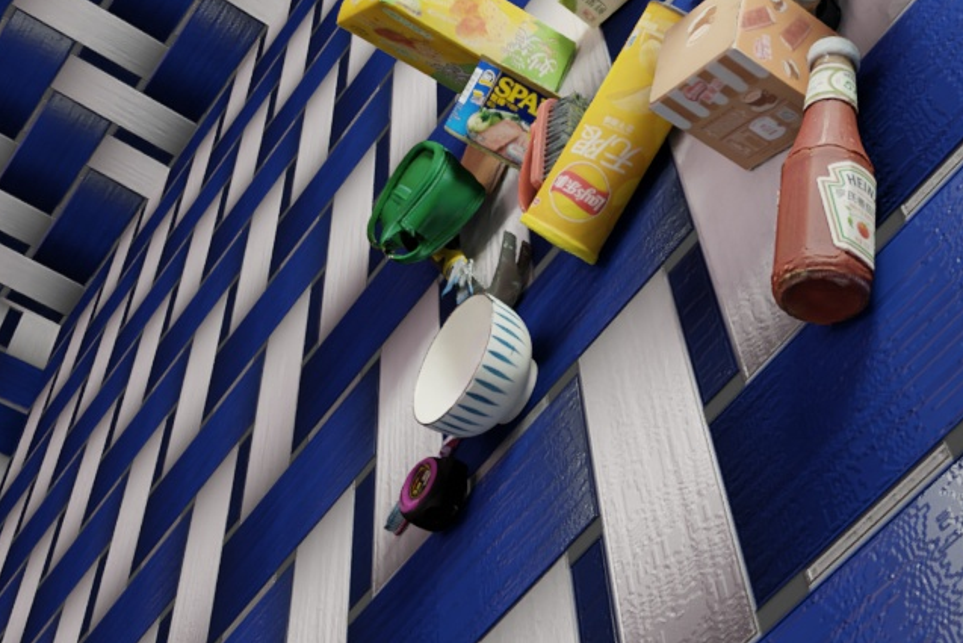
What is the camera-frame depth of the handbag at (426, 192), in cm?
137.0
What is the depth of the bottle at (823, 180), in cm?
85.7
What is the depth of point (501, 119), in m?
1.310
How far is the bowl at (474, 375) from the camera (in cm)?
112.0
